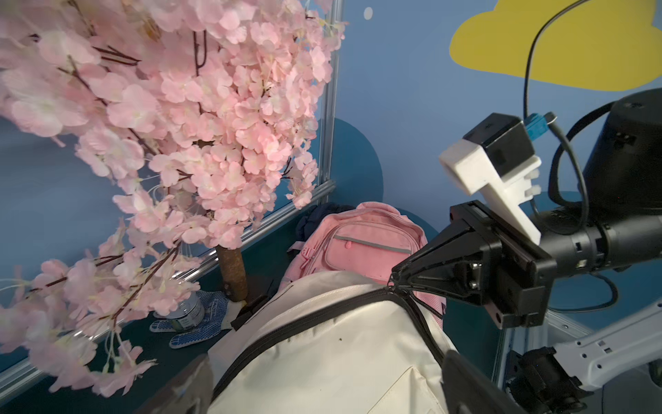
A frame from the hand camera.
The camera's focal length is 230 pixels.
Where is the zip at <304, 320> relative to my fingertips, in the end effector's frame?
left: 0.8 inches, then down: 3.5 inches, then forward: 3.6 inches

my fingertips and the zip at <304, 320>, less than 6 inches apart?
yep

